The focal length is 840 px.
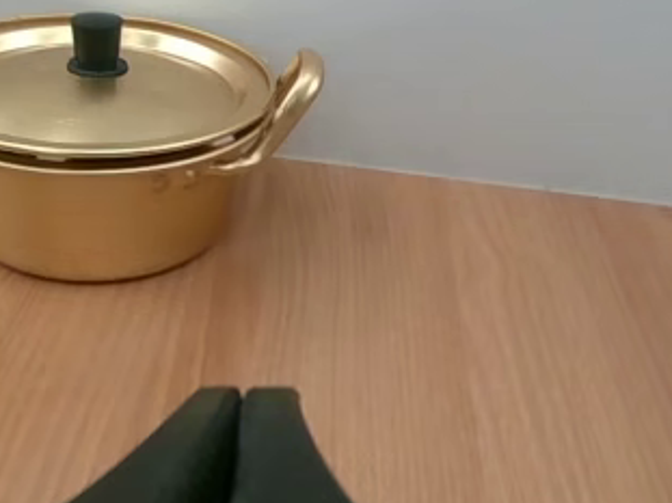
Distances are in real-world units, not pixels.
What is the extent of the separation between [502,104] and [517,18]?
0.051 metres

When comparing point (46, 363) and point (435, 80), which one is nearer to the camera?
point (46, 363)

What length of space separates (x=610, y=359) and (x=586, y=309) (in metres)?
0.035

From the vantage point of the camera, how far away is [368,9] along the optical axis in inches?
17.81

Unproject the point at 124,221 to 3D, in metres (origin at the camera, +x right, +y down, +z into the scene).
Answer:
(-0.089, -0.013, 0.352)

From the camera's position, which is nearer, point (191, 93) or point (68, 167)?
point (68, 167)

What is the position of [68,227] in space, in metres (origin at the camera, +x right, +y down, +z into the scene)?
(-0.111, -0.010, 0.349)

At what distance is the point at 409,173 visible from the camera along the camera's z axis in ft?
1.650

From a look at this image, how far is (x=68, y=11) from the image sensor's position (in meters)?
0.464

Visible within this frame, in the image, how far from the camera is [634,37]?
1.487ft

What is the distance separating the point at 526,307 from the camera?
1.307 ft

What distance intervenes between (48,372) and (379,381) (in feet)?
0.424

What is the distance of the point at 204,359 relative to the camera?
343mm

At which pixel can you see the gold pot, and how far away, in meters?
(89, 208), 0.342 meters

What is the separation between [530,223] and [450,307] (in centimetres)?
10.2

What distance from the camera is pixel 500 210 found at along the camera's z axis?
47.5 centimetres

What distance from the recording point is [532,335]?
14.98 inches

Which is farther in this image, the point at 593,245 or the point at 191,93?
the point at 593,245
